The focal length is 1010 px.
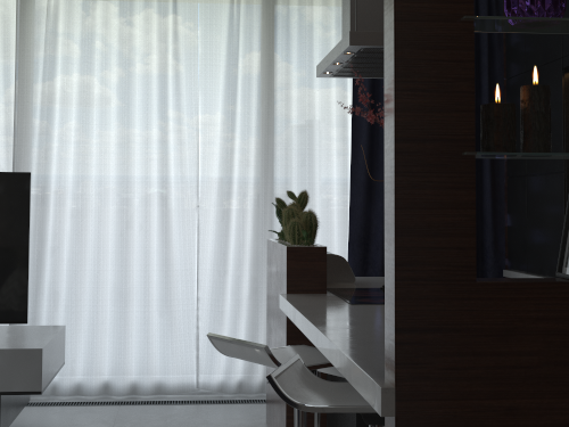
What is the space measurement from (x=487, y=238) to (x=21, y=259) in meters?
2.90

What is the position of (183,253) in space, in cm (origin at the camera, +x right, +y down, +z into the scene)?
(-61, 24, 609)

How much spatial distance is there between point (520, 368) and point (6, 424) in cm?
310

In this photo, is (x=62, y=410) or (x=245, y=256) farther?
(x=245, y=256)

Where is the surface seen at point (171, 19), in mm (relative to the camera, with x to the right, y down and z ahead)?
(-694, -1185, 6085)

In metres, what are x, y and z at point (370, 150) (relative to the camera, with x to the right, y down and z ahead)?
(0.52, -0.38, 6.13)

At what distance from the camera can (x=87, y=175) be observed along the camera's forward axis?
602 cm

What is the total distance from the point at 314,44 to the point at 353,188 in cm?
92

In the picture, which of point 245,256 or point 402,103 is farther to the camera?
point 245,256

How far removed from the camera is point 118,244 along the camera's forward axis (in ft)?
19.8

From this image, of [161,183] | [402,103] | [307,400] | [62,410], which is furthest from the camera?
[161,183]

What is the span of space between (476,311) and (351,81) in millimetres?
4169

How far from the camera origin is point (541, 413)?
2.17 meters

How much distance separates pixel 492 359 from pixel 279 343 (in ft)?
8.48

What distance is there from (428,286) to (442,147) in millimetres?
296

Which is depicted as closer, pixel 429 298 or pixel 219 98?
pixel 429 298

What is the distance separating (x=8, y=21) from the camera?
5989 millimetres

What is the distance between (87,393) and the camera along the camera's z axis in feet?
19.8

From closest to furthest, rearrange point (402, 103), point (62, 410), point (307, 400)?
1. point (402, 103)
2. point (307, 400)
3. point (62, 410)

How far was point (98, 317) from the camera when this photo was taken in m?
6.03

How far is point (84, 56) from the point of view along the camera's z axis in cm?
598

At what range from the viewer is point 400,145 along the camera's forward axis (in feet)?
7.02

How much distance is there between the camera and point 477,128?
20.6 ft
